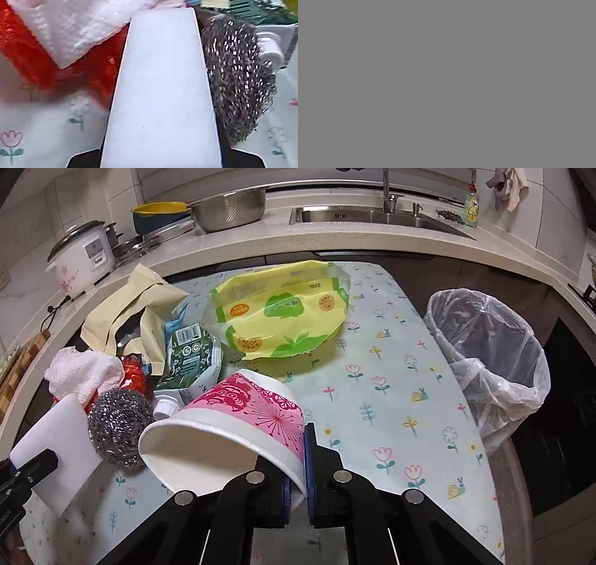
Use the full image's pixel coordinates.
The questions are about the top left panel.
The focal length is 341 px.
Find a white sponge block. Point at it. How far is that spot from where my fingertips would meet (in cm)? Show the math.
Where the fingertips would meet: pixel (164, 126), depth ≈ 13.1 cm
White sponge block: pixel (163, 120), depth ≈ 9.2 cm
Forward = object depth - fingertip depth = 9.2 - 13.1 = -3.9 cm
Right of the fingertips ≈ 0.0 cm
Down from the fingertips ≈ -1.2 cm
Distance = √(forward² + right² + down²) = √((-3.9)² + 0.0² + (-1.2)²) = 4.1 cm
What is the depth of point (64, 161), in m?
0.190
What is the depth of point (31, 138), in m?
0.197
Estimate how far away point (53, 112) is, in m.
0.213
